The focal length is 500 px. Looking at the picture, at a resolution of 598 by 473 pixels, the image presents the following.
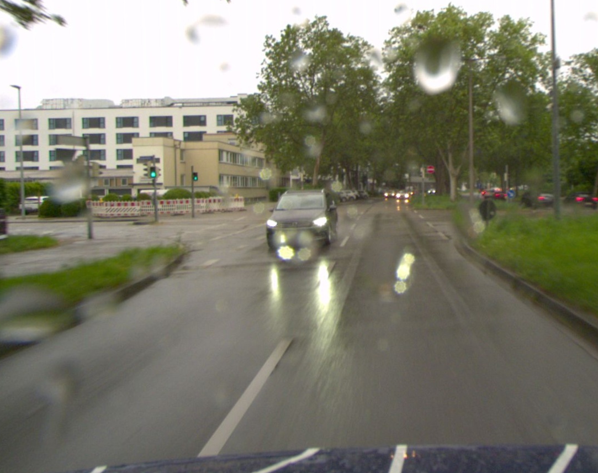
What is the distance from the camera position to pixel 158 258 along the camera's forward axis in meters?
13.0

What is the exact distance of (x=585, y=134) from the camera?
39.7 meters

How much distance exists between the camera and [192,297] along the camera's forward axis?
9326 mm

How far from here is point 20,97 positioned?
3659cm

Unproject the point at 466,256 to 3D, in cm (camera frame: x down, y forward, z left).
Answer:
(51, 1155, -409)

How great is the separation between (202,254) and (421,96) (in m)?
31.6

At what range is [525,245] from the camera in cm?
1037

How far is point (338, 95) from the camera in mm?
44909

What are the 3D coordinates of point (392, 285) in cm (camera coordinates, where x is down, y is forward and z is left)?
(91, 932, -182)

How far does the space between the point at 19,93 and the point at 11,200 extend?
62.8ft

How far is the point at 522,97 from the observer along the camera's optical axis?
136ft

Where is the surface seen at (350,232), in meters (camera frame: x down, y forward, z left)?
(-0.15, 16.38, -1.82)

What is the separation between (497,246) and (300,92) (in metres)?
36.7

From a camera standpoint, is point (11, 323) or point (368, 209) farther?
point (368, 209)

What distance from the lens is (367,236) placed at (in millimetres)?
16668

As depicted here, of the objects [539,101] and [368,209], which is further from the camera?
[539,101]

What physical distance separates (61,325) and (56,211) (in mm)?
32502

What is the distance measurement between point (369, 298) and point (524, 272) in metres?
2.58

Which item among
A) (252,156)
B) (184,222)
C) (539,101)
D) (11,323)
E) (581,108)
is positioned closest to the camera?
(11,323)

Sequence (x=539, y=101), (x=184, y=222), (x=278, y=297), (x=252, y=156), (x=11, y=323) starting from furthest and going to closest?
(x=252, y=156) > (x=539, y=101) > (x=184, y=222) > (x=278, y=297) > (x=11, y=323)

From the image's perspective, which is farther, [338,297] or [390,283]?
[390,283]

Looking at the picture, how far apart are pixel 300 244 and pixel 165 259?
3.41 m

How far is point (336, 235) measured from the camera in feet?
51.4
